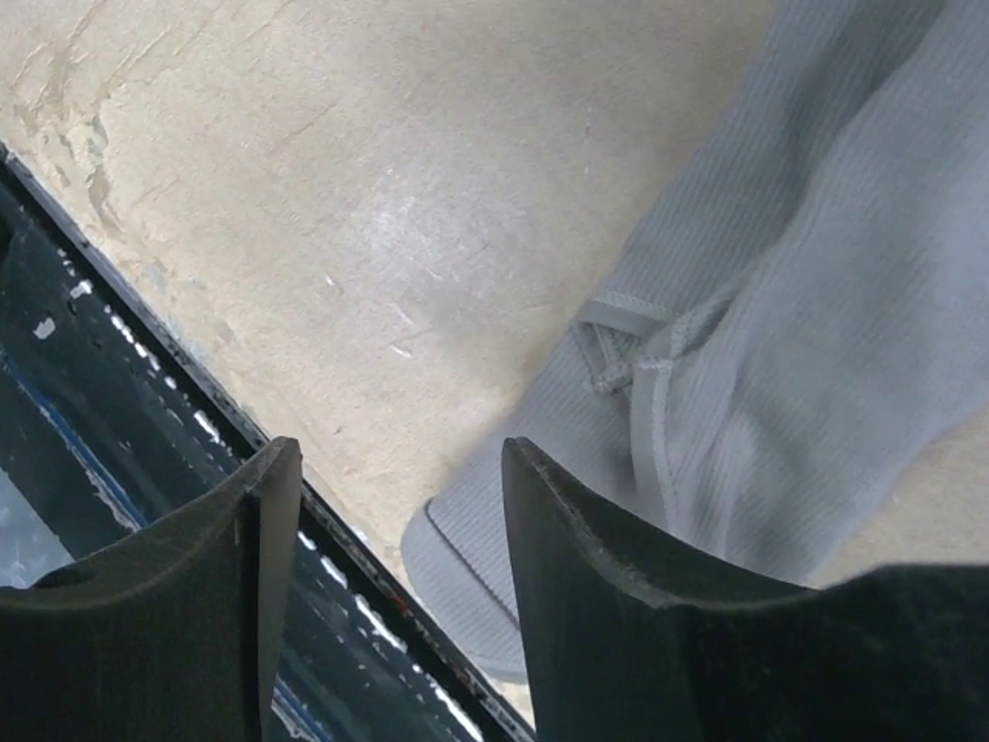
Q1. right of the claw: the grey fabric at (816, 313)?
A1. yes

Q2. Tool tip moves 3cm along its heading. Still short of the grey fabric afterwards?
A2. no

